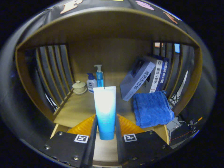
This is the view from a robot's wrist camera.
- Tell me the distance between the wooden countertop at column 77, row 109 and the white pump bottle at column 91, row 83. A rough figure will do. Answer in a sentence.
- A straight line from the wooden countertop at column 77, row 109 to the white pump bottle at column 91, row 83 would be 0.18 m long.
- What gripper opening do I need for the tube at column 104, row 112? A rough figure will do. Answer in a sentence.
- Measured across, the tube at column 104, row 112 comes to 0.04 m.
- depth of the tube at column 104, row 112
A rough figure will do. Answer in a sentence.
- In this image, the depth of the tube at column 104, row 112 is roughly 0.13 m.
